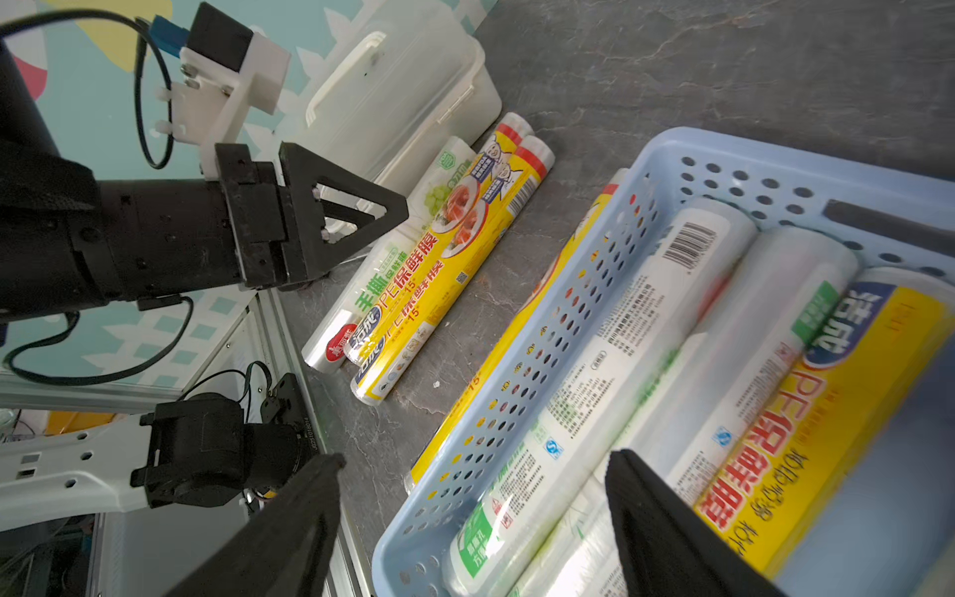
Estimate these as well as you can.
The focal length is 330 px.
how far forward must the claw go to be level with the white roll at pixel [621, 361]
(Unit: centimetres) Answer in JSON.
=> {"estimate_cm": 11.8}
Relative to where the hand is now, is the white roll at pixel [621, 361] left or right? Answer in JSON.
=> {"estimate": "right"}
